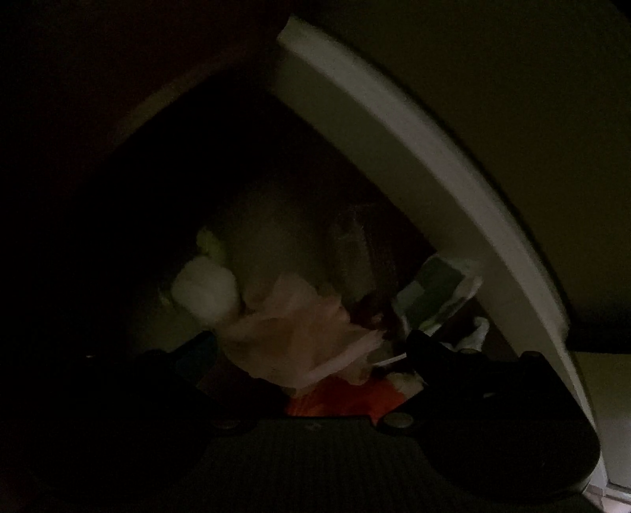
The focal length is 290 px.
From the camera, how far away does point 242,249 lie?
30.6cm

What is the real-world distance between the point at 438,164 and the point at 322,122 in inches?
5.53

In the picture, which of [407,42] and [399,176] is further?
[399,176]

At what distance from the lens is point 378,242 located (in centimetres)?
33.6

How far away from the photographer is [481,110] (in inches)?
8.10

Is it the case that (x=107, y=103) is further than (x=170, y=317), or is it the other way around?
(x=170, y=317)

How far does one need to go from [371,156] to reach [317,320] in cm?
18.4

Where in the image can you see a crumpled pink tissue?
[299, 331]

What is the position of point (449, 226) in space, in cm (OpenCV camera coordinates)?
(14.5, -4.4, 29.4)

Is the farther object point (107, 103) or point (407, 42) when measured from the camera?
point (407, 42)

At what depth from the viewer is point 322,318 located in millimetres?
245

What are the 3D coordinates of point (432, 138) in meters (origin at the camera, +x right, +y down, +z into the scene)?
(0.114, -0.127, 0.254)

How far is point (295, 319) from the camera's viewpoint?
0.24 metres

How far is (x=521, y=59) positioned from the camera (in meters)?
0.14

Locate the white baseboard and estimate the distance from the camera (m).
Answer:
[434, 166], 0.256 m

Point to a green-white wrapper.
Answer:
[438,292]

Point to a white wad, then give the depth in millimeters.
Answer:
(205, 292), 278 millimeters

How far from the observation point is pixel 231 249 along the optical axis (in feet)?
0.99

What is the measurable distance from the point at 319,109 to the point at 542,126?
23.0 centimetres

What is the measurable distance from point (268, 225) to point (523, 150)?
27.3cm

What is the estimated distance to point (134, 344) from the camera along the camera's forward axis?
27.1cm

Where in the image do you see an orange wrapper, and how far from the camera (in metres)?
(347, 399), 0.272 metres
